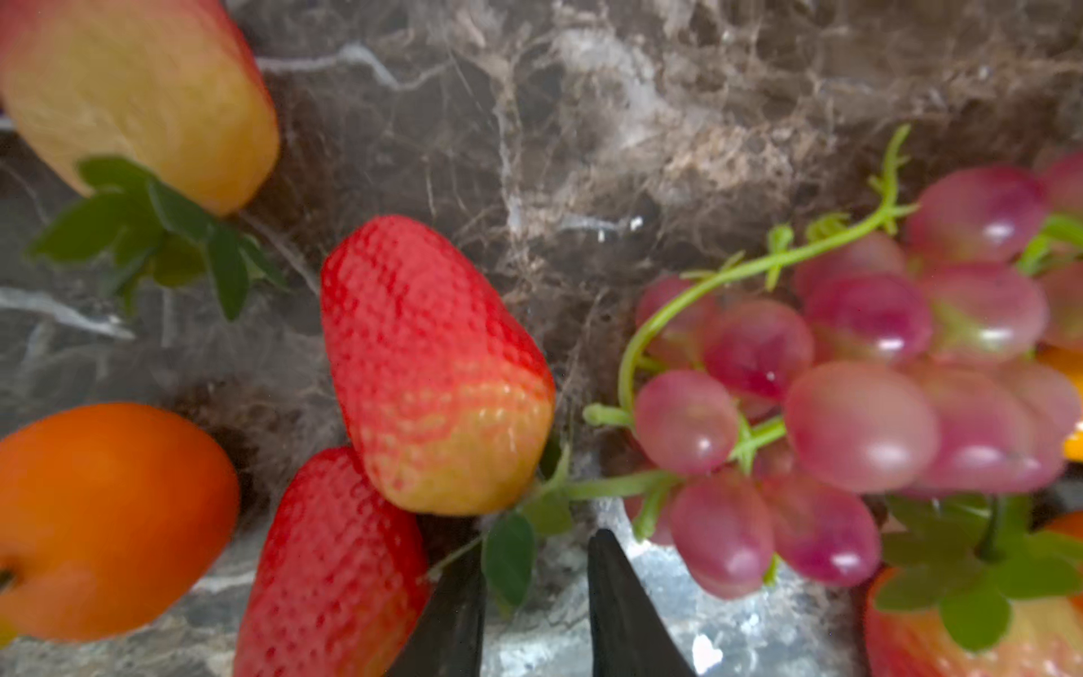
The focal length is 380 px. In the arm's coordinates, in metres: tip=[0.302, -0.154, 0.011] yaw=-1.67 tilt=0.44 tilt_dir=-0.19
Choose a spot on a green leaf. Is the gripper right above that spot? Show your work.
Green leaf: at (223, 247)
Going straight down, the gripper lands at: (533, 546)
Gap right in the picture ~ -0.058 m
Gap up in the picture ~ 0.067 m
Picture right, in the arm's axes = (cos(yaw), sin(yaw)) = (cos(-1.67), sin(-1.67)) = (-0.099, -0.995)
Picture up, in the arm's axes = (-sin(yaw), cos(yaw)) = (0.995, -0.099)
Move = gap right * picture right + gap up * picture up = -0.058 * (-0.099, -0.995) + 0.067 * (0.995, -0.099) = (0.072, 0.051) m
Goal = tip + move = (0.302, -0.154) + (0.072, 0.051) = (0.374, -0.103) m
Distance to move = sqrt(0.072**2 + 0.051**2) = 0.088 m
Lined up (within 0.02 m)? 0.088 >= 0.02, so no
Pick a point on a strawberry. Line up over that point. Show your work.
Strawberry: at (445, 391)
Going straight down, the gripper lands at: (533, 546)
Gap right in the picture ~ -0.016 m
Gap up in the picture ~ 0.043 m
Picture right, in the arm's axes = (cos(yaw), sin(yaw)) = (cos(-1.67), sin(-1.67)) = (-0.099, -0.995)
Picture up, in the arm's axes = (-sin(yaw), cos(yaw)) = (0.995, -0.099)
Move = gap right * picture right + gap up * picture up = -0.016 * (-0.099, -0.995) + 0.043 * (0.995, -0.099) = (0.044, 0.012) m
Goal = tip + move = (0.302, -0.154) + (0.044, 0.012) = (0.346, -0.142) m
Distance to move = sqrt(0.044**2 + 0.012**2) = 0.046 m
Lined up before moving (within 0.02 m)? 0.046 >= 0.02, so no
